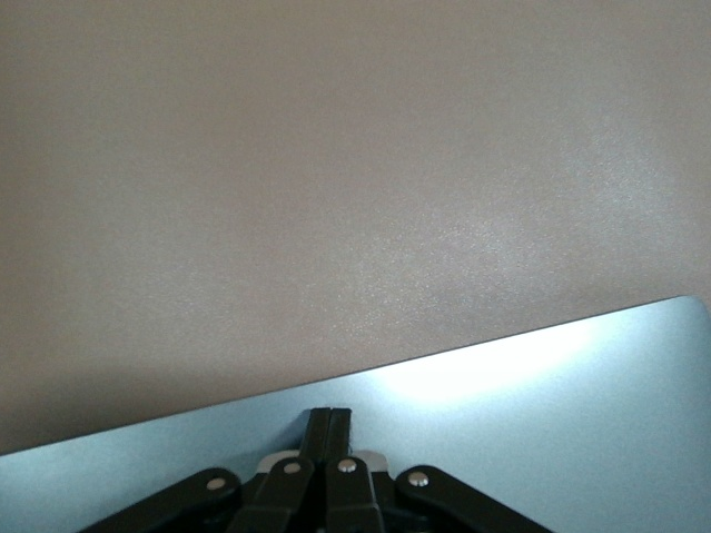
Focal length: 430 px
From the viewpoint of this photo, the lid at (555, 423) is 17.3 centimeters away.
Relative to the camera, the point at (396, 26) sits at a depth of 20.4 centimeters.
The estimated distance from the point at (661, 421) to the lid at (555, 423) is 4.8 centimeters.
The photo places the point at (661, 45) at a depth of 21.8 centimeters.
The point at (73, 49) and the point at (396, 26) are 14.3 centimeters apart.
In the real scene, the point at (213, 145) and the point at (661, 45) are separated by 22.8 centimeters, point to point.
